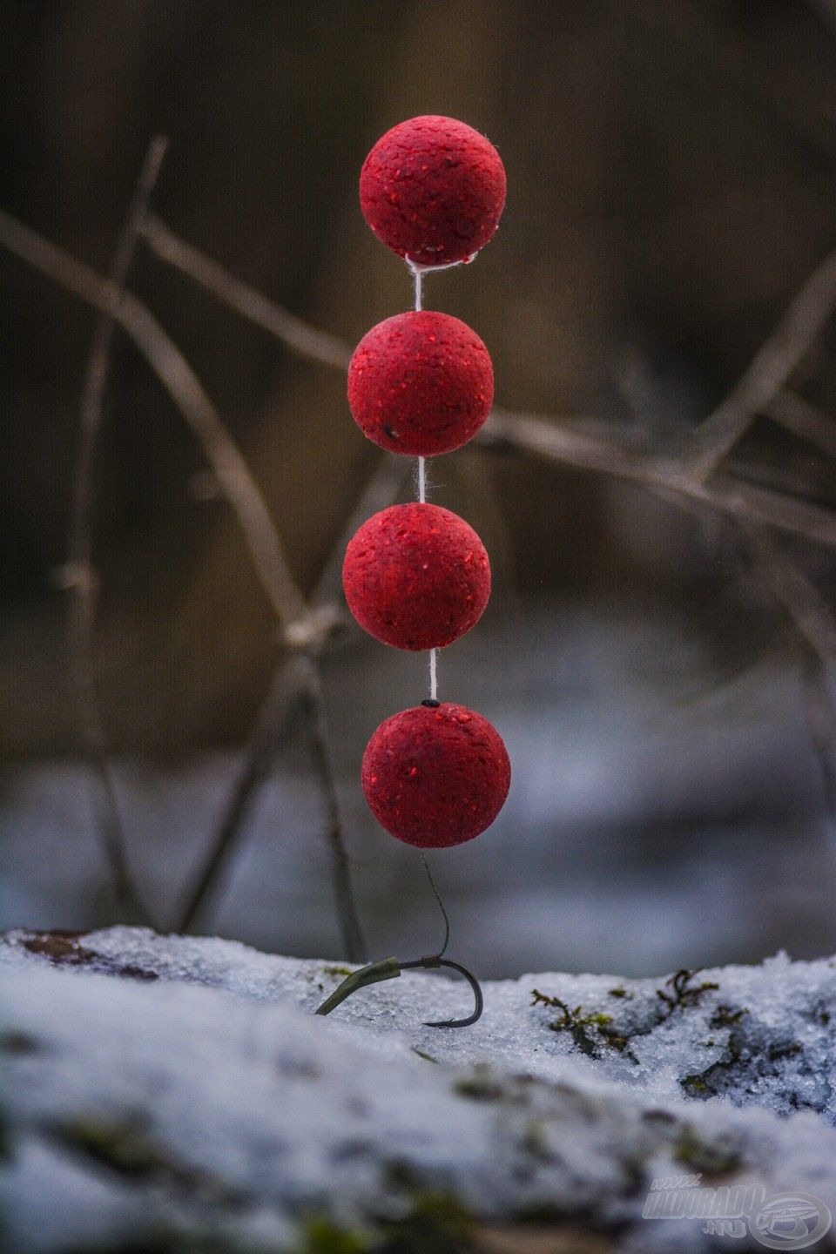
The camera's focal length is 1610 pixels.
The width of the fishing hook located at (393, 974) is 1 centimeter.
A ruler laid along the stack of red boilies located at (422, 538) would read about 10 centimeters.
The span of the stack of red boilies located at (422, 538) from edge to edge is 2 centimeters.
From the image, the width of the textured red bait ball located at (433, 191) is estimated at 2 centimeters.
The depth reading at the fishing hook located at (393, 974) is 22 centimeters.
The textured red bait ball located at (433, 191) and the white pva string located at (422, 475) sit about 4 centimeters from each other.
